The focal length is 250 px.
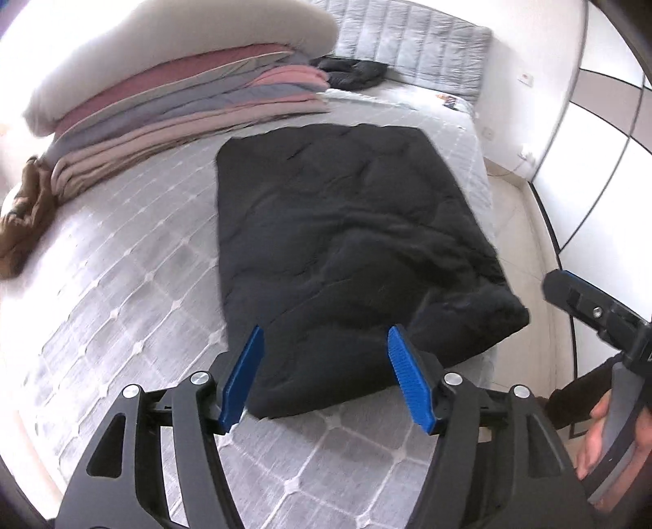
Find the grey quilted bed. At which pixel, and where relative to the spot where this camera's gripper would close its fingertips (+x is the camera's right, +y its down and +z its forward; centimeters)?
(122, 293), offset (-23.7, -0.2, 9.2)

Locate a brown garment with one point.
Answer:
(20,220)

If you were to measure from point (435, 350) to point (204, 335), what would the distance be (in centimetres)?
19.4

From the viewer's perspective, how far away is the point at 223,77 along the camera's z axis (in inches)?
18.47

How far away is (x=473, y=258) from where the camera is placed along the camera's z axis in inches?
7.08

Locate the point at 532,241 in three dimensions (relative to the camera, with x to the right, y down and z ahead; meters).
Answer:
(1.157, -0.134, 1.034)

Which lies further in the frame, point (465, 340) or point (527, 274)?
point (527, 274)

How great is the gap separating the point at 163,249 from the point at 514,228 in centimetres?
149.7

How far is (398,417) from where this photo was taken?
0.158m

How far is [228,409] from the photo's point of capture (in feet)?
0.200

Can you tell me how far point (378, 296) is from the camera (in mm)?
155

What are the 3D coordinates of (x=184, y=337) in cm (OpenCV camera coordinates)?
(-13.2, 6.8, 20.3)

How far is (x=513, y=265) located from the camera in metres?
0.911

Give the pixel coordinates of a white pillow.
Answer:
(197, 37)

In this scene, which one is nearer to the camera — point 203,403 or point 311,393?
point 203,403

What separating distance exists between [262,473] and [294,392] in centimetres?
7.7

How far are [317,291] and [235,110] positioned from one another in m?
0.599

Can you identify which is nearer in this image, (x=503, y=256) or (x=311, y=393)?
(x=311, y=393)

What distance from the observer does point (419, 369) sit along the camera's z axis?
0.075 m

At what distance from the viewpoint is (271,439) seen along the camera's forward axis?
14.1 cm

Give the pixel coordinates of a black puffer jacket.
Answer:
[346, 252]
